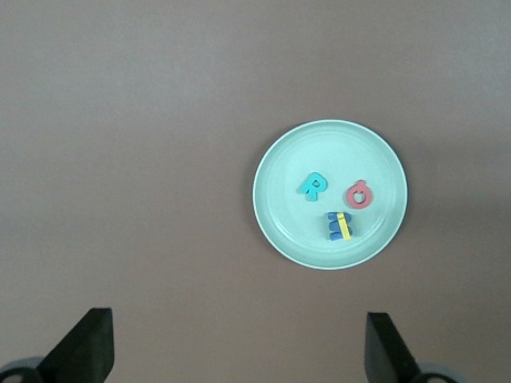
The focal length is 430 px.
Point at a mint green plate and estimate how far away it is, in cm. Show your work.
Pixel: (279, 229)
Opposite edges: (253, 194), (407, 194)
Apparent size = 407 − 253 = 154 px
Physical size ≈ 19.9 cm
Distance from the camera = focal length × physical size ÷ apparent size = 430 × 19.9 ÷ 154 = 55.6 cm
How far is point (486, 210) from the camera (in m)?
0.574
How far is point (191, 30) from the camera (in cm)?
55.9
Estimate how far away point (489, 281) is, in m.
0.590
